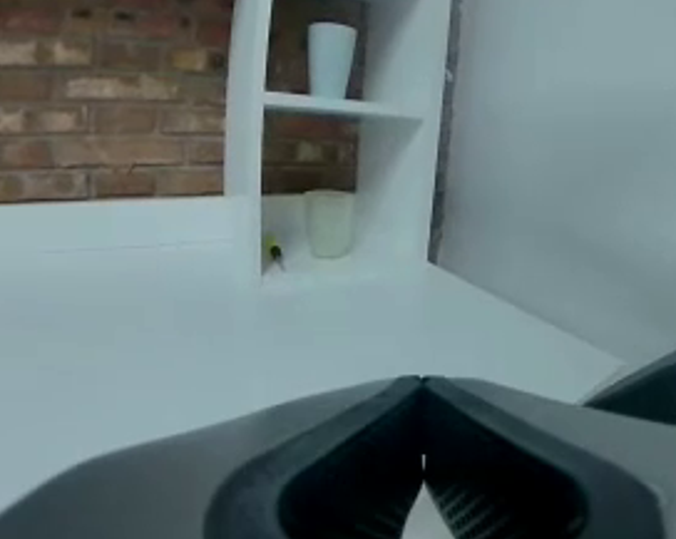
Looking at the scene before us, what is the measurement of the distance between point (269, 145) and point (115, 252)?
0.36 metres

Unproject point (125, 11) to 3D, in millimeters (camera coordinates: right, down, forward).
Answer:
(-417, -444, 572)

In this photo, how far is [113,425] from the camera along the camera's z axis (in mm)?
278

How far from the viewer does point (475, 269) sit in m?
1.00

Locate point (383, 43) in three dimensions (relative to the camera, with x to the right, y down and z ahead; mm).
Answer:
(72, -428, 628)

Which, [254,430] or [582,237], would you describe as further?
[582,237]

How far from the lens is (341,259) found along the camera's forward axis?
2.004 feet

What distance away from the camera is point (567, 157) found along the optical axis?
68.0 cm

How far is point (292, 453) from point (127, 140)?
757 mm

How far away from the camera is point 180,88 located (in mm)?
668

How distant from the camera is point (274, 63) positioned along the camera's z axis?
714 millimetres

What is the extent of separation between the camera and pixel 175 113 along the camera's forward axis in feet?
2.24

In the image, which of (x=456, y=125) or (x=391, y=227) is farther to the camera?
(x=456, y=125)

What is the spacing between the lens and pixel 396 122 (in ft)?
2.04

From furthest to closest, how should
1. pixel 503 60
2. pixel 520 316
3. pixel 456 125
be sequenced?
pixel 456 125, pixel 503 60, pixel 520 316

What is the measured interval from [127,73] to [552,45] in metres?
0.88

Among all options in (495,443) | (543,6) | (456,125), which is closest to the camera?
(495,443)

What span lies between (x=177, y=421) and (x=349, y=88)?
2.427 ft

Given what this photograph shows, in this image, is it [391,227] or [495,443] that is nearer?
[495,443]

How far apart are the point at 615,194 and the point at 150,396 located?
0.80 meters

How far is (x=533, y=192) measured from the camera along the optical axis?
0.78 meters

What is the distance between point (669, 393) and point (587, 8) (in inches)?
31.27

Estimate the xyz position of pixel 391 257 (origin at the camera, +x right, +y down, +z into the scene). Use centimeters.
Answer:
(9.0, -2.0, 63.9)
